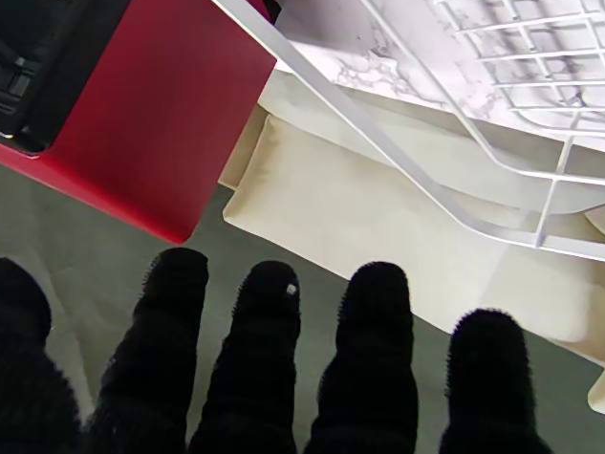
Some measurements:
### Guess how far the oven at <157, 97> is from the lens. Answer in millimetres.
288 millimeters

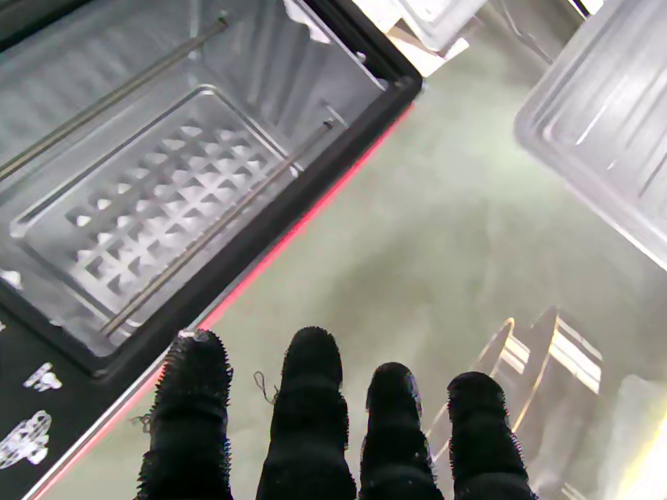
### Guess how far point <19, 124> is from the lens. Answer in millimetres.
320 millimeters

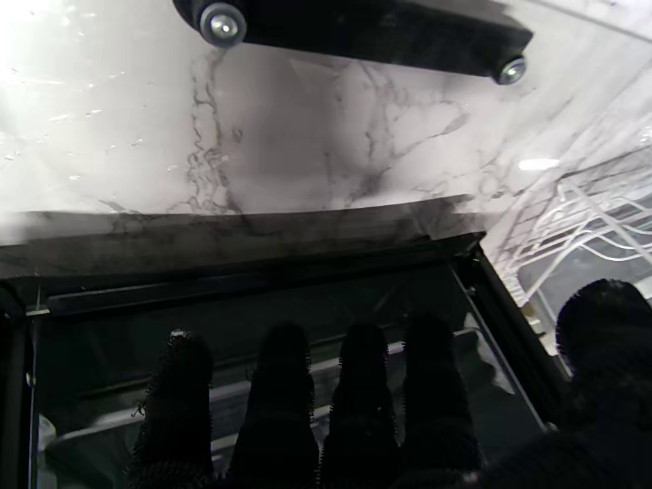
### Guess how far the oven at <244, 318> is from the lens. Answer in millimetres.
200 millimeters

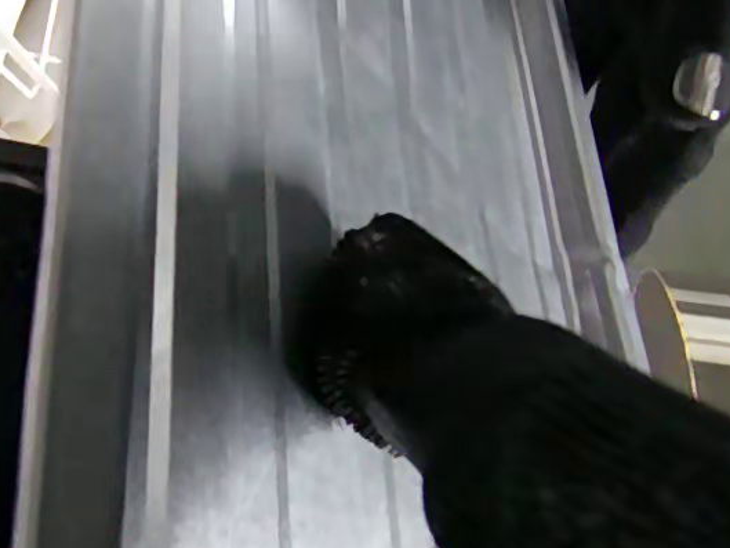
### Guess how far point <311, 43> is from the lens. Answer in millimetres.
147 millimeters

